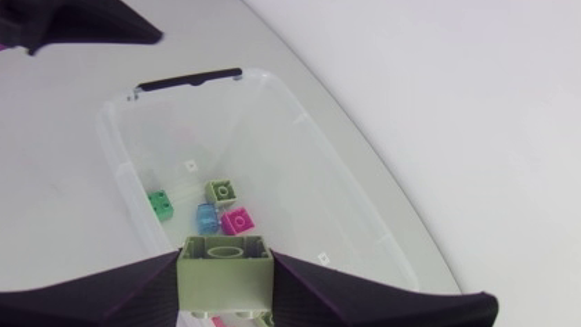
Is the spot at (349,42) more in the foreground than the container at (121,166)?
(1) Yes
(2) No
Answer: 2
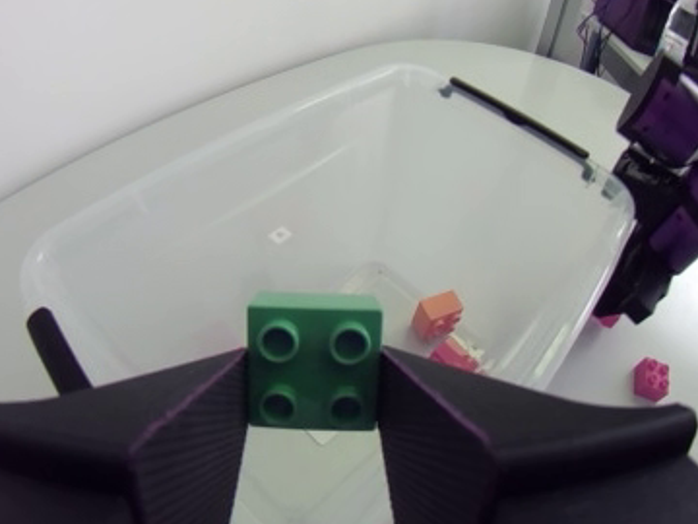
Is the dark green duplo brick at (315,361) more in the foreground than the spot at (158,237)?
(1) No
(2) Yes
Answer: 2
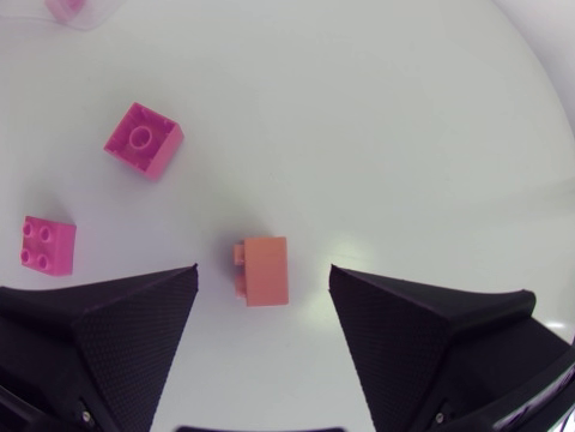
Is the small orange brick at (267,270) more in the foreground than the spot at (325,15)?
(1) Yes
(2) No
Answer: 1
